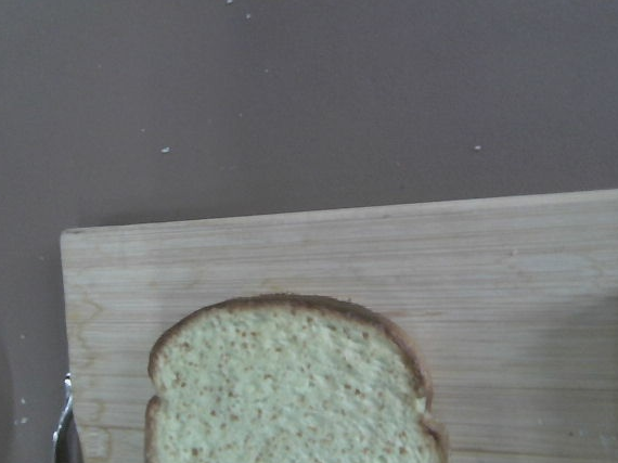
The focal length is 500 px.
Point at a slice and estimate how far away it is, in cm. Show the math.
Position in the image: (287, 391)
Opposite edges: (156, 393), (432, 393)
Apparent span = 432 − 156 = 276 px
Real span ≈ 10.1 cm
Depth = focal length × real span / apparent span = 500 × 10.1 / 276 = 18.3 cm
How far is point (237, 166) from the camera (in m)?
0.22
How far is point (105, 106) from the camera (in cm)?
23.4
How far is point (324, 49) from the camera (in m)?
0.21
